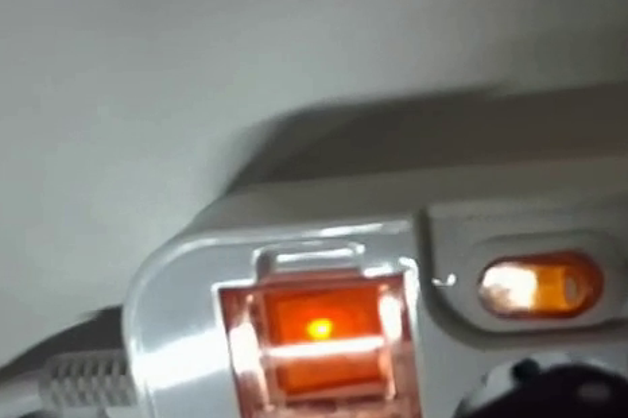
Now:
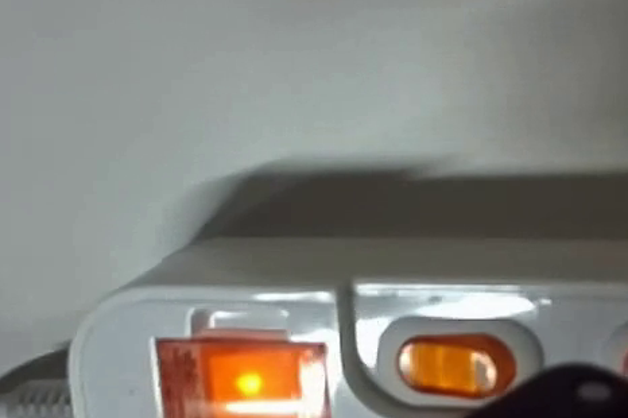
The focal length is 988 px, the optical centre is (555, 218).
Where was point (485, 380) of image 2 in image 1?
[576, 297]
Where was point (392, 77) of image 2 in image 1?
[439, 12]
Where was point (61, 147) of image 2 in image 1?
[78, 100]
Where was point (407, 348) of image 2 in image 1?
[490, 272]
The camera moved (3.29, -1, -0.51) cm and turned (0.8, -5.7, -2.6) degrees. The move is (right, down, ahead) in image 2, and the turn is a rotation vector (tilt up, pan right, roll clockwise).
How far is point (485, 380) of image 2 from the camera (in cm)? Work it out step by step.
Same point in image 1: (576, 297)
Lens distortion: small
With the camera's turn undone = (576, 297) rotated by (-0.8, 5.7, 2.6) degrees = (671, 315)
Shift in x = 671 - 485 = 186 px
Pixels from centre = 671 - 555 = 116 px
Depth = (focal length × move right - pixels from centre × move ahead) / shift = (988 × 3.29 - 116 × (-0.51)) / 186 = (3250.52 - (-59.16)) / 186 = 3309.68 / 186 = 17.8 cm
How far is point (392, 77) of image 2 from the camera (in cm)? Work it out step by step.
Same point in image 1: (439, 12)
Lens distortion: small
With the camera's turn undone = (439, 12) rotated by (-0.8, 5.7, 2.6) degrees = (547, 25)
Shift in x = 547 - 392 = 155 px
Pixels from centre = 547 - 555 = -8 px
Depth = (focal length × move right - pixels from centre × move ahead) / shift = (988 × 3.29 - (-8) × (-0.51)) / 155 = (3250.52 - 4.08) / 155 = 3246.44 / 155 = 20.9 cm
